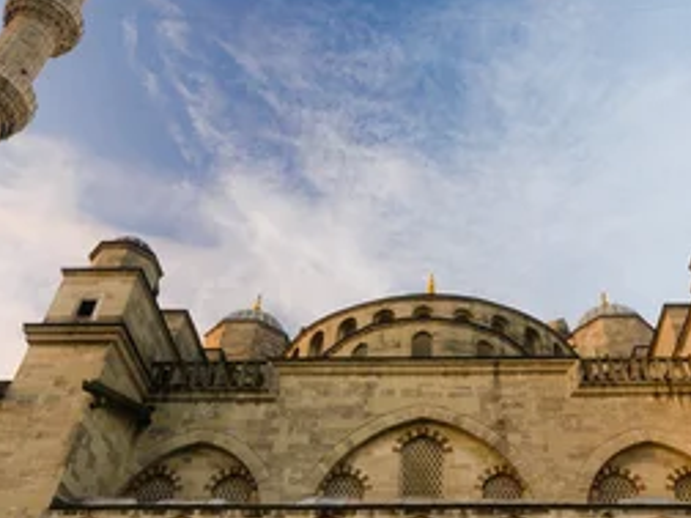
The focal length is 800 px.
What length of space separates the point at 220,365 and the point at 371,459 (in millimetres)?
4108

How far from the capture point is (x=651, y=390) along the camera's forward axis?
16.8 meters

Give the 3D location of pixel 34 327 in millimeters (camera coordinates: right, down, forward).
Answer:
(-6157, 1386, 16651)

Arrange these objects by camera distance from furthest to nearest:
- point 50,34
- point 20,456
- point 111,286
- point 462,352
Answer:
point 50,34 → point 462,352 → point 111,286 → point 20,456

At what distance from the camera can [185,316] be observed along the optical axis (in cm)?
2281

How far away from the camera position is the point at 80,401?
609 inches

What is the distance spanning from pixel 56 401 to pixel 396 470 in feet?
22.1

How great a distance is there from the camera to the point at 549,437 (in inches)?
646

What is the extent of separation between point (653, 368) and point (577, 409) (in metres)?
2.38

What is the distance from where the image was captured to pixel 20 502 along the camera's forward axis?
14132 millimetres

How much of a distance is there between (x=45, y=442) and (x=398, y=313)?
12.1m

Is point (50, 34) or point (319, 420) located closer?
point (319, 420)

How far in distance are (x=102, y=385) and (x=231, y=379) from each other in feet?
10.4

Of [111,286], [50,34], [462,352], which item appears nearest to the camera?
[111,286]

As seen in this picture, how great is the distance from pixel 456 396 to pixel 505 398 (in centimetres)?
107

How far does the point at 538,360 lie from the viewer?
57.0 feet

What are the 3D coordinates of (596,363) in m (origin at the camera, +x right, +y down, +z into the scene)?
(5.67, 2.36, 17.45)

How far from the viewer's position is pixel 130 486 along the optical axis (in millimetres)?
16983

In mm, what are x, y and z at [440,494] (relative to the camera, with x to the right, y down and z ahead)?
(1976, 4837, 16195)

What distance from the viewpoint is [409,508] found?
13.5 metres

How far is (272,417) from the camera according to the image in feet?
56.9

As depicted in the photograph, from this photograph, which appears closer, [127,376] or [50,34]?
[127,376]

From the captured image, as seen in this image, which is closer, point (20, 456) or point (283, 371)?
point (20, 456)
